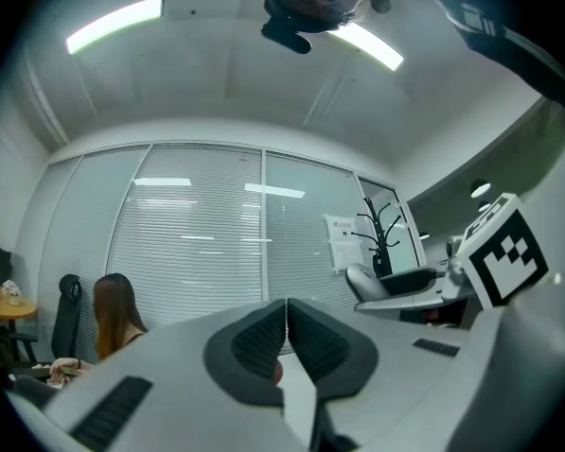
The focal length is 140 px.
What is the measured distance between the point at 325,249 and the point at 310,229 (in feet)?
0.601

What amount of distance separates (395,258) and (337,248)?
35.67 inches

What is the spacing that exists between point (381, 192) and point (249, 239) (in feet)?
5.843

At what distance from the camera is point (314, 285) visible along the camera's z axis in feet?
2.969

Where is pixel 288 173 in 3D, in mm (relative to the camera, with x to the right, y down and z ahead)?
(48, -455, 1192)

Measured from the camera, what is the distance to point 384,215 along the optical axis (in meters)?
1.508

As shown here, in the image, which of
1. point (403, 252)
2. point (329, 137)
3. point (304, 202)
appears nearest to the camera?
point (304, 202)

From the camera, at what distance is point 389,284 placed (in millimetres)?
175

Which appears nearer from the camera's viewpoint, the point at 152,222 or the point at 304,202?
the point at 152,222

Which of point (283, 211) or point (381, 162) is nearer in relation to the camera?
point (283, 211)

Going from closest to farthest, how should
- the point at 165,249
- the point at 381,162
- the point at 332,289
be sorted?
the point at 165,249, the point at 332,289, the point at 381,162

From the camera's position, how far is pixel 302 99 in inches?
62.14

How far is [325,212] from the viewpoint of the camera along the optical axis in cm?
115.2

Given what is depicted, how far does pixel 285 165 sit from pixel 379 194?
1275mm

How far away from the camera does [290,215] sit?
104.5cm

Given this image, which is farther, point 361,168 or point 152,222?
point 361,168

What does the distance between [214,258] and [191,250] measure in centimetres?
14.7

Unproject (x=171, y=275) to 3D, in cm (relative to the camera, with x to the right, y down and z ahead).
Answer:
(-62.9, 27.9, 66.9)

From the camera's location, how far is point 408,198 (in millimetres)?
1665

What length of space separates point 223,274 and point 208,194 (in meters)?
0.549

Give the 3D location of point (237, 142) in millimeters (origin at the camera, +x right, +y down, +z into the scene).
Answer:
(-407, -750, 1146)

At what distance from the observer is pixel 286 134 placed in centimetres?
139.0

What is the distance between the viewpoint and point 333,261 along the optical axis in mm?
1007
